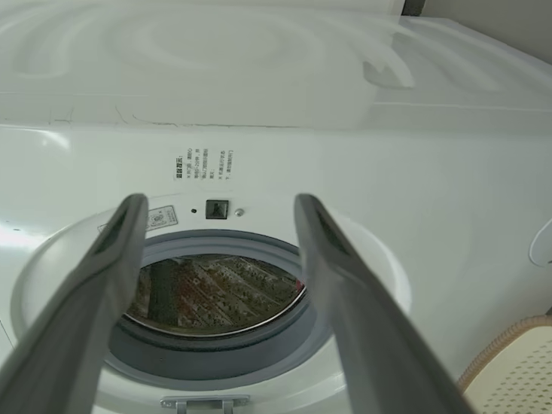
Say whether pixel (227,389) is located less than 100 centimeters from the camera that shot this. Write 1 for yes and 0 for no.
1

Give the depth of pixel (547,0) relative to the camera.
56.0 centimeters

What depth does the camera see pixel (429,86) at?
41.0 centimeters

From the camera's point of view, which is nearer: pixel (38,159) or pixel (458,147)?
pixel (38,159)

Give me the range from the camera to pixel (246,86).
35.2 centimeters

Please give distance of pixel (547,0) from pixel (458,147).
40.5 centimeters

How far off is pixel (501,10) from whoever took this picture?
64.2 centimeters

